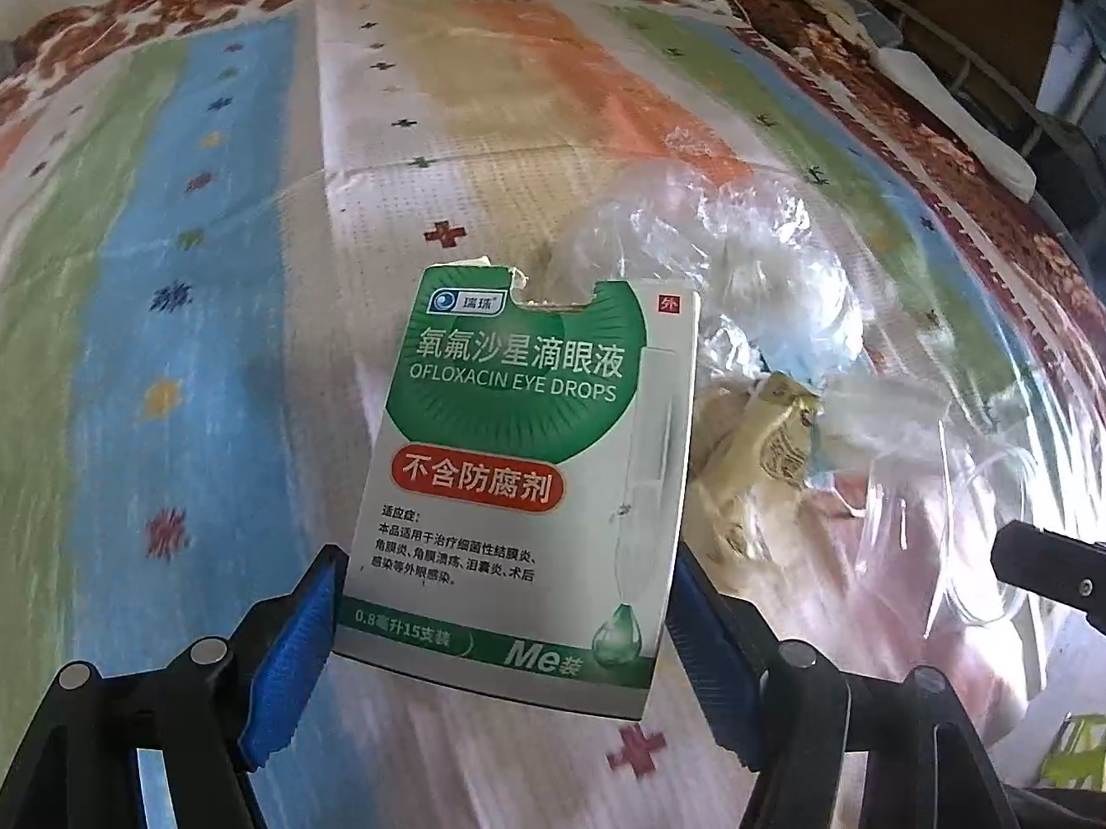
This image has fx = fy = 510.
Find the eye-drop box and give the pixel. (521, 475)
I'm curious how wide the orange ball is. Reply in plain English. I'd need a view that shows the orange ball, and this one doesn't.
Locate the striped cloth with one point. (183, 278)
